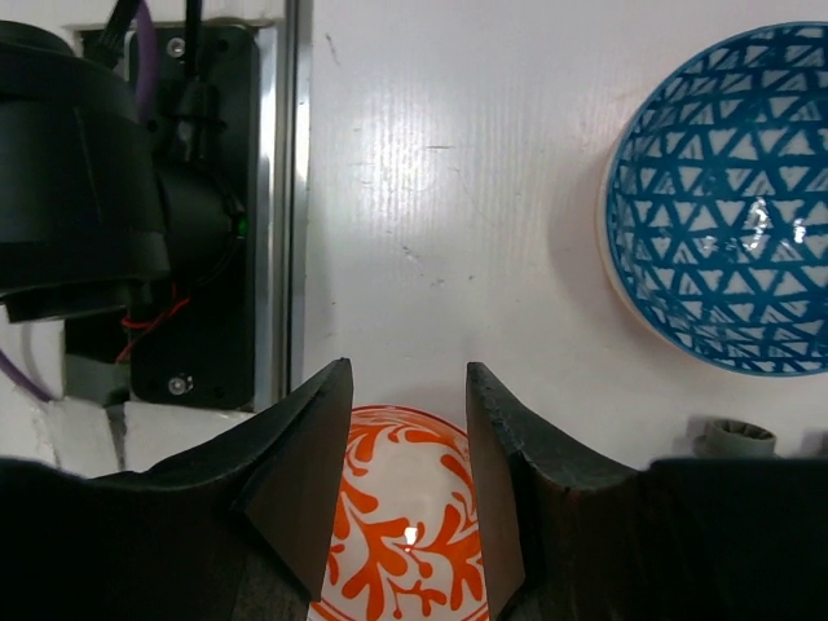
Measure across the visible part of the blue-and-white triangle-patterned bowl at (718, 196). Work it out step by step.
Real size ≈ 10.8 cm
Opposite edges: (715, 44), (715, 364)
Size in pixels = 364 − 44 = 320 px
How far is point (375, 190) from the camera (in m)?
0.265
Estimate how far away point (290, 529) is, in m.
0.086
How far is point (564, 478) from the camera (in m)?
0.066
